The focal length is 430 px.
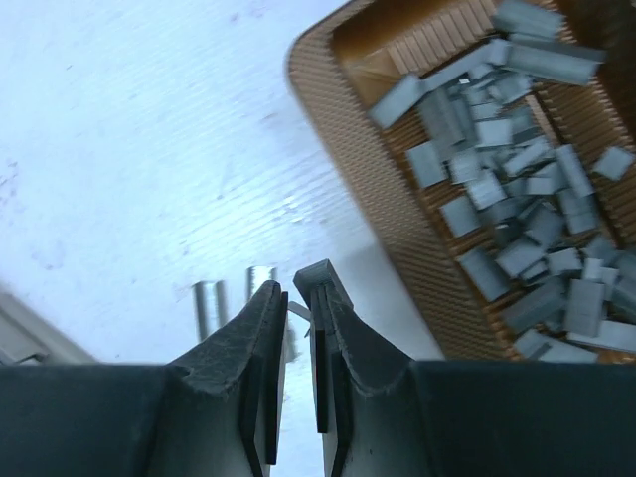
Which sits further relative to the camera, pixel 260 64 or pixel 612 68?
pixel 260 64

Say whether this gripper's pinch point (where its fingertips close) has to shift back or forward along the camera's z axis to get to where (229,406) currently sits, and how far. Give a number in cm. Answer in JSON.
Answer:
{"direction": "back", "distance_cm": 9.9}

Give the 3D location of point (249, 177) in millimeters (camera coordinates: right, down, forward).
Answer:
(-36, -32, 225)

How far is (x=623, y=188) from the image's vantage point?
190 millimetres

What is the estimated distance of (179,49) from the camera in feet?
0.737

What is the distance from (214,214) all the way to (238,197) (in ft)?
0.054

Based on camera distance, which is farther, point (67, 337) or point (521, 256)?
point (67, 337)

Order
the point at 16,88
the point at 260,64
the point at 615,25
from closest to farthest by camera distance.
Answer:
the point at 615,25, the point at 260,64, the point at 16,88

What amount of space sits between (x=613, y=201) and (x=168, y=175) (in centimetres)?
21.7

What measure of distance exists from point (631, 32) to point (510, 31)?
4.6cm

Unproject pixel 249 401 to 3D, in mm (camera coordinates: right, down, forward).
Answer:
(-11, 25, 67)

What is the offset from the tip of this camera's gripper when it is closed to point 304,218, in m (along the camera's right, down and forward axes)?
(0.000, -0.029, 0.073)

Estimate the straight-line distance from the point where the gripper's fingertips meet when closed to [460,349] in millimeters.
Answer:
75

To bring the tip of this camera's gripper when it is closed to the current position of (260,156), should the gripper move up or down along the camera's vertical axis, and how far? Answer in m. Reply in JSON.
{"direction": "up", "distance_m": 0.061}

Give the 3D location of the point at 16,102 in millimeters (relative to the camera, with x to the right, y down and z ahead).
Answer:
(-176, -79, 244)

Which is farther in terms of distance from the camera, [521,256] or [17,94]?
[17,94]

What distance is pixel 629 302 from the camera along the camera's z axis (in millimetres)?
187

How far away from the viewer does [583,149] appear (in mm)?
193

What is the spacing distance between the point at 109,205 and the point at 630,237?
0.261 metres

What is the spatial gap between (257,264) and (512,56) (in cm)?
15.5

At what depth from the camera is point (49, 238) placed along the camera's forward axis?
9.80 inches

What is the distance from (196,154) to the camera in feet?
0.751

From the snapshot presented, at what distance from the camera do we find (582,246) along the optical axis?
0.647ft

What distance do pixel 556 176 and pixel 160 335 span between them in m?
0.218

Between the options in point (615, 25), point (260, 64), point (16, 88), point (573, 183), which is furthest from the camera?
point (16, 88)

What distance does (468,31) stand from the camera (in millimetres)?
197

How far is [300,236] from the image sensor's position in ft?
0.735
